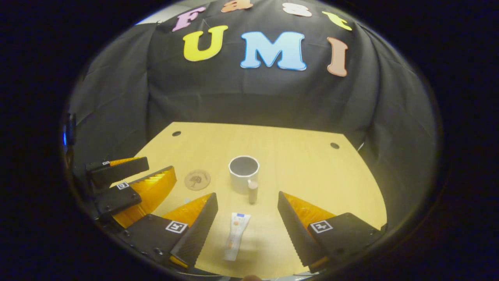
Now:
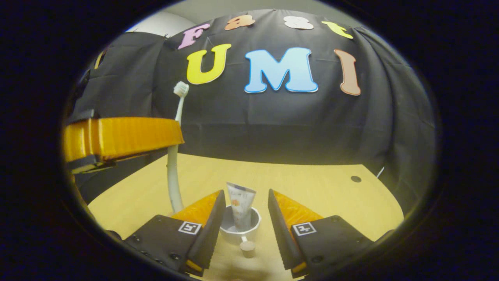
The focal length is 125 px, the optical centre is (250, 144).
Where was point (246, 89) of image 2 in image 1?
[242, 65]
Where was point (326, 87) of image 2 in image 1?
[315, 67]
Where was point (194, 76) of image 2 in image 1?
[191, 54]
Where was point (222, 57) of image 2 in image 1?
[219, 38]
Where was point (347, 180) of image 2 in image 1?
[327, 145]
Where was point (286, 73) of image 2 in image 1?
[279, 53]
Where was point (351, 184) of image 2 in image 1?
[330, 150]
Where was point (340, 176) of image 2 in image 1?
[321, 141]
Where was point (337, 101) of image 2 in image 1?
[323, 79]
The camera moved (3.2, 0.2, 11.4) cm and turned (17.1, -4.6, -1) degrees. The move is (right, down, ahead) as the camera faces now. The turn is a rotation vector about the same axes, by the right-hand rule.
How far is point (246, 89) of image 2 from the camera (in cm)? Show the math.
Match in image 1: (242, 65)
Lens distortion: too large to triangulate
Estimated depth ≈ 58.1 cm
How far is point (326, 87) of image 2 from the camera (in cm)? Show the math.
Match in image 1: (315, 67)
Lens distortion: too large to triangulate
Estimated depth ≈ 46.1 cm
